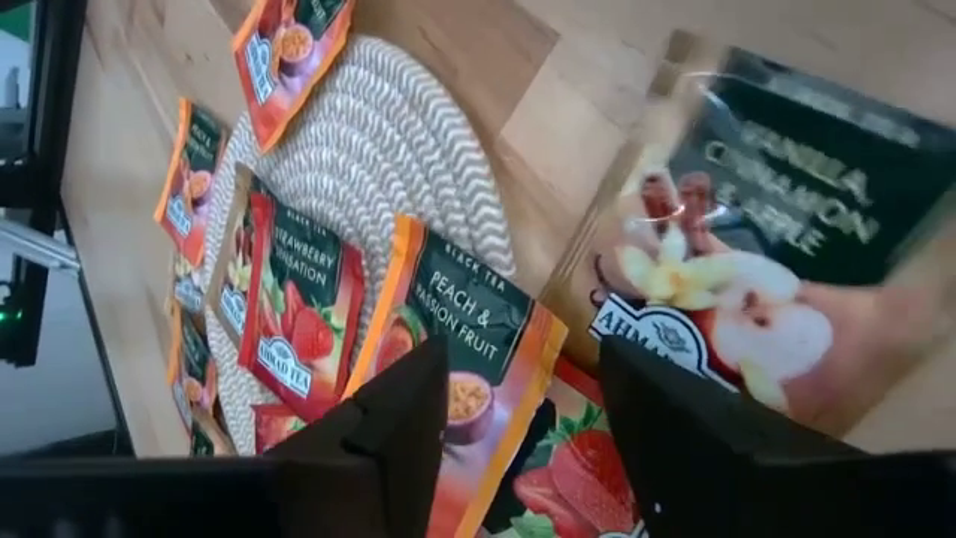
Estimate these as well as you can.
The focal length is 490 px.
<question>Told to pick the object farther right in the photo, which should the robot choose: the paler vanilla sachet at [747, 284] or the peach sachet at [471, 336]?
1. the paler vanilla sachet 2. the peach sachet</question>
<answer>1</answer>
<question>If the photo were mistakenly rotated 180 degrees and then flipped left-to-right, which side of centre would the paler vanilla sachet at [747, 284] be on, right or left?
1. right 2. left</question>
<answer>1</answer>
